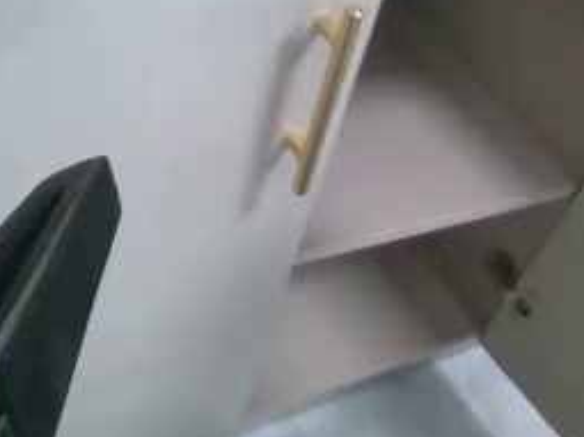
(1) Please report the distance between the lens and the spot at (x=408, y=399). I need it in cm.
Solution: ~105.8cm
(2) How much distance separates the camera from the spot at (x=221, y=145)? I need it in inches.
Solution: ~17.8in
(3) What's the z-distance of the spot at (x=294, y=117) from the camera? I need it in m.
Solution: ~0.467m
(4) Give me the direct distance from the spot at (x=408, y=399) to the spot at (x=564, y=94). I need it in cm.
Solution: ~49.2cm
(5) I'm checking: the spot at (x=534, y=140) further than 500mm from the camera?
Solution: yep
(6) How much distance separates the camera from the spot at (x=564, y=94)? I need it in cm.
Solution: ~79.0cm
